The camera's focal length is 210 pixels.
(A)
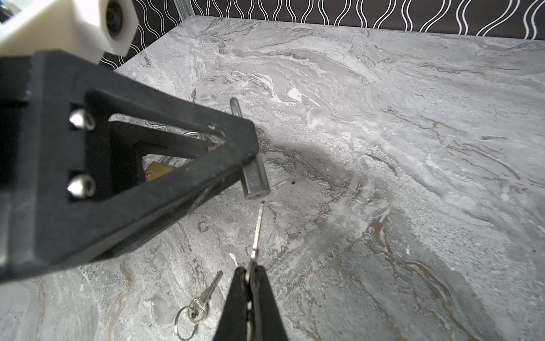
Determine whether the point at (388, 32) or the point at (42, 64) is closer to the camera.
point at (42, 64)
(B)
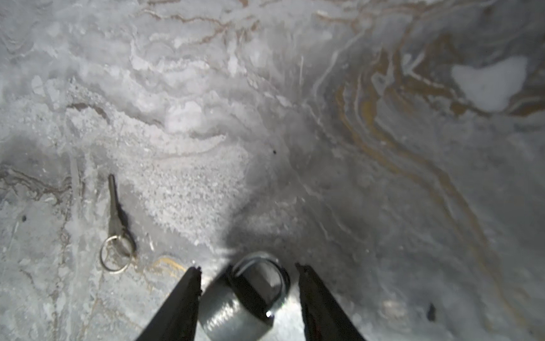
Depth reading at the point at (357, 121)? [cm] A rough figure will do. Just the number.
10
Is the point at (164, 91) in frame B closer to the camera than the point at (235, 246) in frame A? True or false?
True.
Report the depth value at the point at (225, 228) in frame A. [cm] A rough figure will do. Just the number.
24
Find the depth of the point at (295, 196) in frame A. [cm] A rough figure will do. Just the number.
25
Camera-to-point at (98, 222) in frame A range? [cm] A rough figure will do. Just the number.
6
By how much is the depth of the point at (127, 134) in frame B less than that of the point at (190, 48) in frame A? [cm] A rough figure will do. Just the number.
37
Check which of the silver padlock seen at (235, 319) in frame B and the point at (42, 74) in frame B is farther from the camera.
point at (42, 74) in frame B
